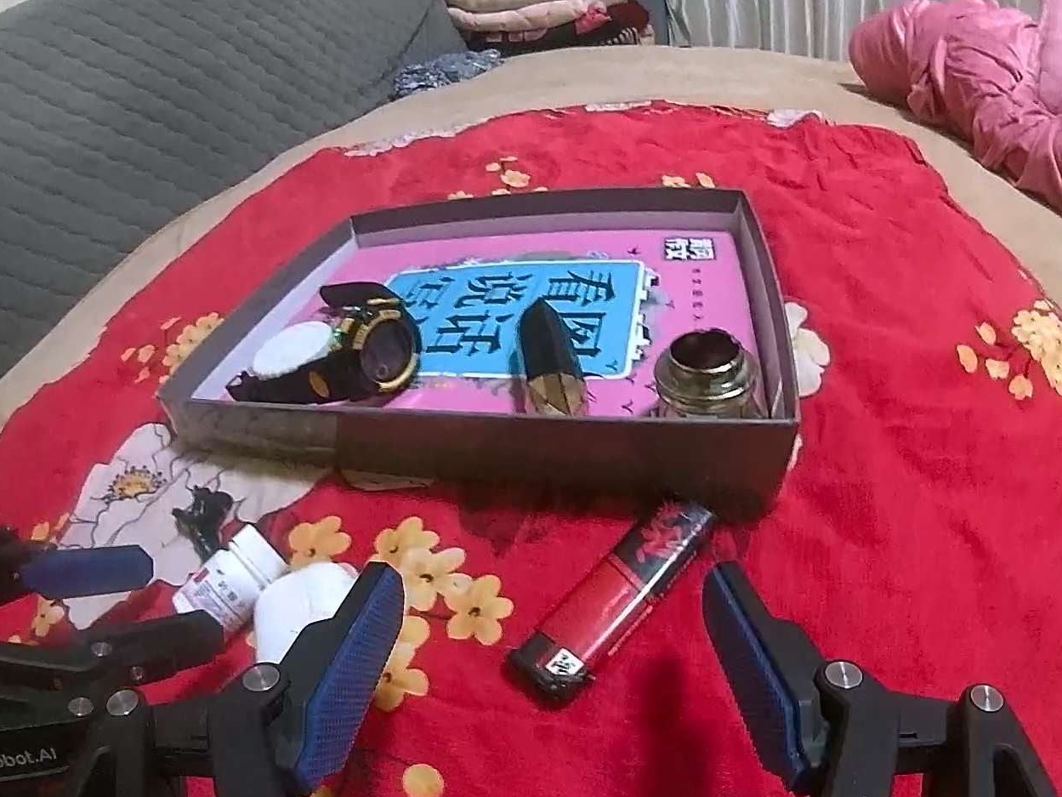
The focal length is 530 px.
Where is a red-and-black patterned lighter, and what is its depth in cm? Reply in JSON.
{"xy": [587, 627], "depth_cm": 14.5}
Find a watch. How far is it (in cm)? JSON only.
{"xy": [360, 354], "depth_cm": 21.0}
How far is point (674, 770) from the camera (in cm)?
11.7
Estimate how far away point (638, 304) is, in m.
0.266
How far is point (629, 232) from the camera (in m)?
0.333
